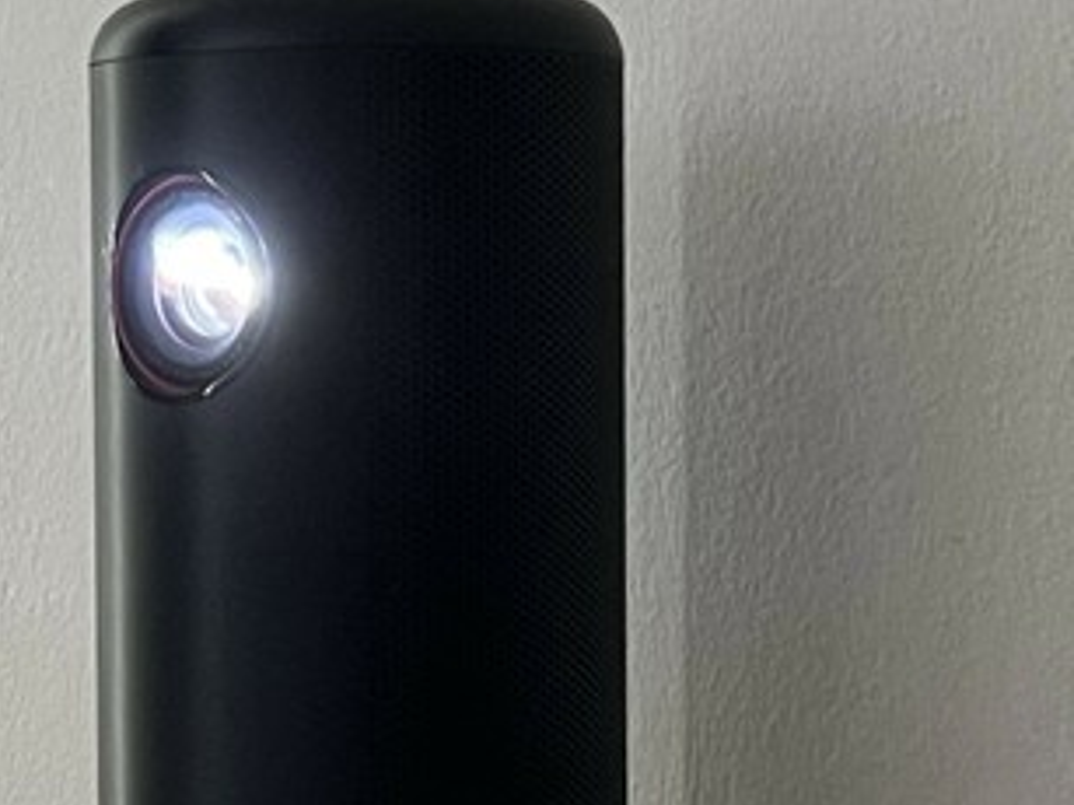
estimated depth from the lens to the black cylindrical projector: 85 cm
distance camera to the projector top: 85 cm
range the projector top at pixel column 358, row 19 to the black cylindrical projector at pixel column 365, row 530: 8 cm
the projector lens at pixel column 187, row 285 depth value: 87 cm
